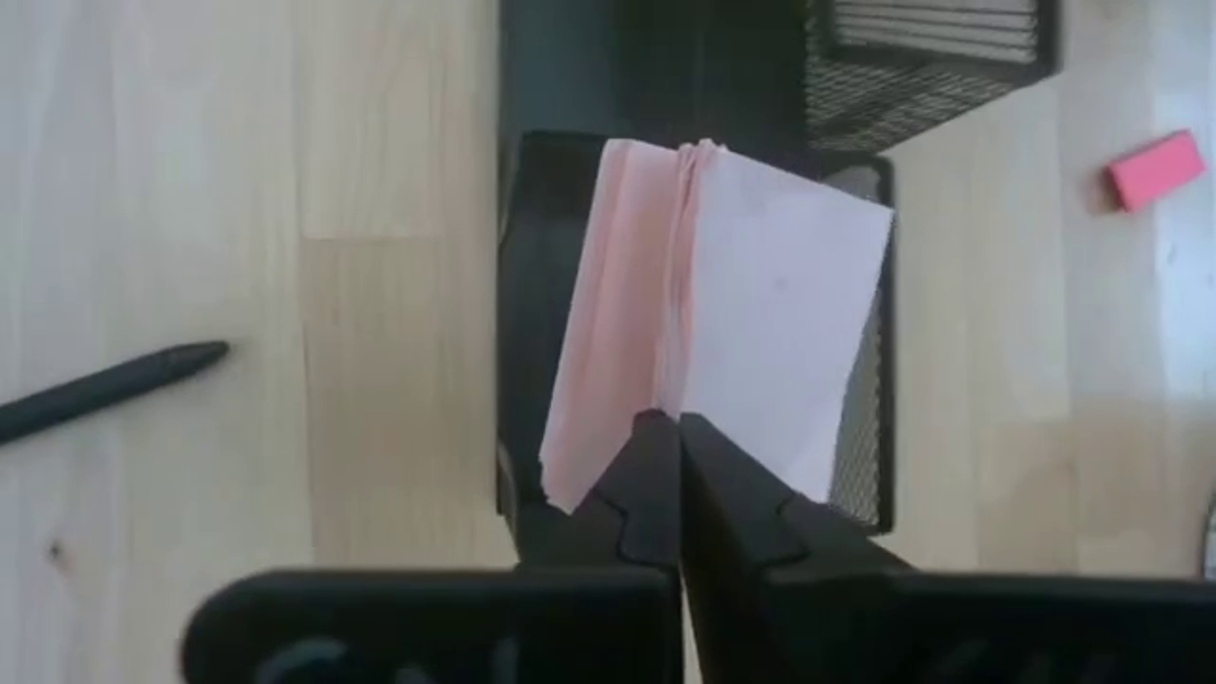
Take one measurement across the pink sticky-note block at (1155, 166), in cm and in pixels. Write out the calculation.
True span ≈ 2.0 cm
Opposite edges: (1146, 148), (1167, 191)
Apparent span = sqrt((1167 - 1146)^2 + (191 - 148)^2) = 48 px
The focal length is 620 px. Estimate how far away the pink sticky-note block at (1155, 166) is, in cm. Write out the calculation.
Depth = focal length * true span / apparent span = 620 * 2.0 / 48 = 25.8 cm
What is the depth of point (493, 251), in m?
0.193
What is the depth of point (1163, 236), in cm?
25.7
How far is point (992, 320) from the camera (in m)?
0.236
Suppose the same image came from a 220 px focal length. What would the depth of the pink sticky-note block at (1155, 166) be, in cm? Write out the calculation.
Depth = focal length * true span / apparent span = 220 * 2.0 / 48 = 9.2 cm
